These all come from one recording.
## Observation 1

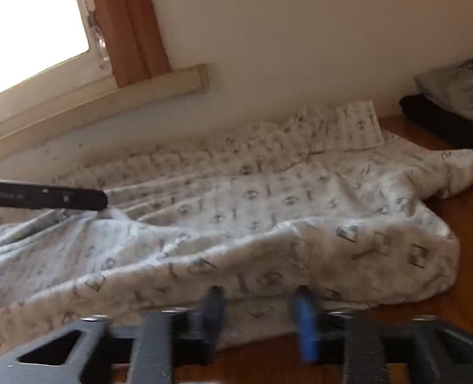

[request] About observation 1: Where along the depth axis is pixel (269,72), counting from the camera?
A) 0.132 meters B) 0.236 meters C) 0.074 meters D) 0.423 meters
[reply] D)
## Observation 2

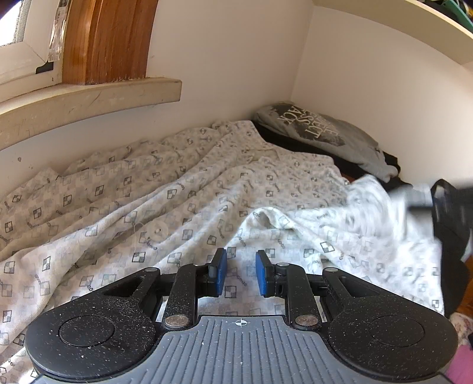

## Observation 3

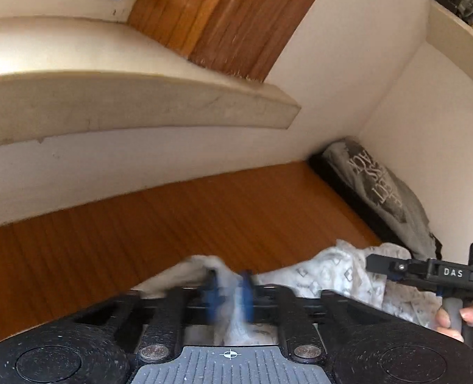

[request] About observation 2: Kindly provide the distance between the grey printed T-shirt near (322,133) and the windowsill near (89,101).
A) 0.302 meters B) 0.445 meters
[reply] B)
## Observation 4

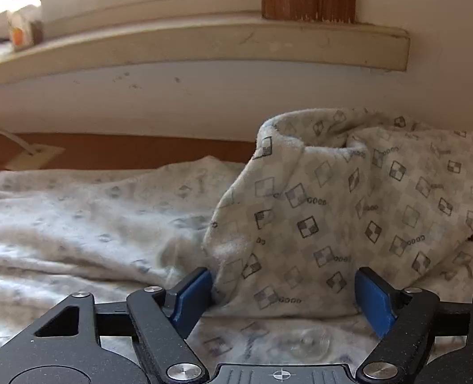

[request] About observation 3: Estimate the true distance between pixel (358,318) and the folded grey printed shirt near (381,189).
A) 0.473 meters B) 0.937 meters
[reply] A)
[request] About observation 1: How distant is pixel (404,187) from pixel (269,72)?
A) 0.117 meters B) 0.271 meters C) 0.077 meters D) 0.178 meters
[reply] B)
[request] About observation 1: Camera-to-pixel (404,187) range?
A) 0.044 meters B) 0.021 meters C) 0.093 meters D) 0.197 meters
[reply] D)
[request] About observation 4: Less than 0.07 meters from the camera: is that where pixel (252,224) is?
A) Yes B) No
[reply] B)
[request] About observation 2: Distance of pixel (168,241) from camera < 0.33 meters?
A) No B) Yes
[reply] B)
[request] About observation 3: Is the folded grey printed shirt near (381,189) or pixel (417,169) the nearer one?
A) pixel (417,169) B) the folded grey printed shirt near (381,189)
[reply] B)
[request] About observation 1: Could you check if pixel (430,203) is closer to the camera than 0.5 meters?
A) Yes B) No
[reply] A)
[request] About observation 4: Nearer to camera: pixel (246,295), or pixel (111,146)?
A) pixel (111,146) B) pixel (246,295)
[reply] B)
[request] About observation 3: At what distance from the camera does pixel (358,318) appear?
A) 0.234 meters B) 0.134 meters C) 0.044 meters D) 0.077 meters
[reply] D)
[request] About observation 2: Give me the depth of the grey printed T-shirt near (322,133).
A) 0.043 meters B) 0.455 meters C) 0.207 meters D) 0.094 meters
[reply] B)
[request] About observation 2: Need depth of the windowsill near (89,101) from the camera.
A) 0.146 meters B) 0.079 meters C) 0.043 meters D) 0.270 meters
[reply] A)
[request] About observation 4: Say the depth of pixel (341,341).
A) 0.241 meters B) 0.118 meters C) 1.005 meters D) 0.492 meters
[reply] B)
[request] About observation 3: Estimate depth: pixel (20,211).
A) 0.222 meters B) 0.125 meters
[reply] B)
